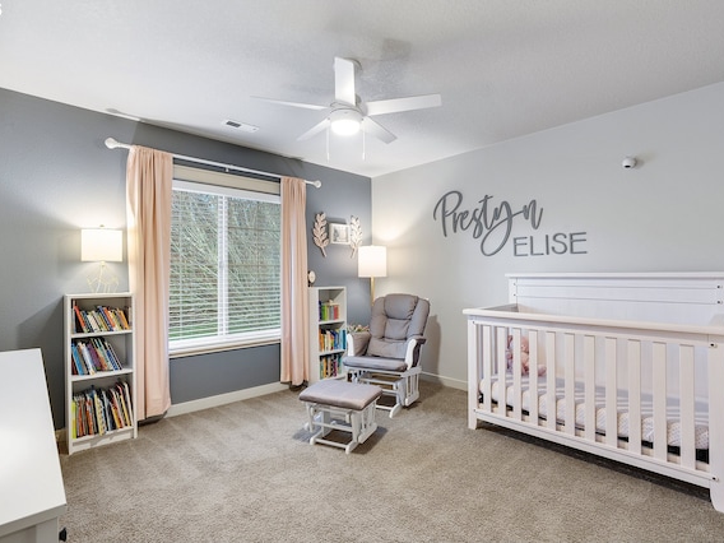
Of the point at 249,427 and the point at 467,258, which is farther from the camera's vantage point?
the point at 467,258

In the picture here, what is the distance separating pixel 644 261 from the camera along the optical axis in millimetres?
3009

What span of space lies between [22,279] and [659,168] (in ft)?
15.5

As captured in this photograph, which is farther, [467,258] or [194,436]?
[467,258]

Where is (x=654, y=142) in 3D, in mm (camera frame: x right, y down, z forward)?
(2208, -977, 2943)

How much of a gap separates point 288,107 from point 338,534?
9.07ft

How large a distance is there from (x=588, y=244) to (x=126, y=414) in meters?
3.95

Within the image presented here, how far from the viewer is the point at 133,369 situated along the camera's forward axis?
284cm

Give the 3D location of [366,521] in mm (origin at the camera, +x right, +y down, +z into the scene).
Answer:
(20, 1245, 1893)

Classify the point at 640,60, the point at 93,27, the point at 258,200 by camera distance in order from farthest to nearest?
the point at 258,200, the point at 640,60, the point at 93,27

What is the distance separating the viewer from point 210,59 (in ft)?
7.37

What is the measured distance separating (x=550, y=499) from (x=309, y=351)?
259 cm

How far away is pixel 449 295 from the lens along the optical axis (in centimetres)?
425

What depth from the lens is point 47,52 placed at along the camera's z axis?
6.99ft

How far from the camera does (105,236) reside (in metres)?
2.72

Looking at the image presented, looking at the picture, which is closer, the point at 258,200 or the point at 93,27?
the point at 93,27

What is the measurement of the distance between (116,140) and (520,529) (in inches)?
148

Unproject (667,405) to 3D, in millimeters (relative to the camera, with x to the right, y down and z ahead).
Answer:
(1897, 838, 2424)

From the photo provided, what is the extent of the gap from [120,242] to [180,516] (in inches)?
74.8

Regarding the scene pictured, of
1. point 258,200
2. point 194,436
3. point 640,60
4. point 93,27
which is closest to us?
point 93,27

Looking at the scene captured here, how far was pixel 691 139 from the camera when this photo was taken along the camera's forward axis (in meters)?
2.79

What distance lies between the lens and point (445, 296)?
428 cm

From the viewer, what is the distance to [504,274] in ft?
12.5
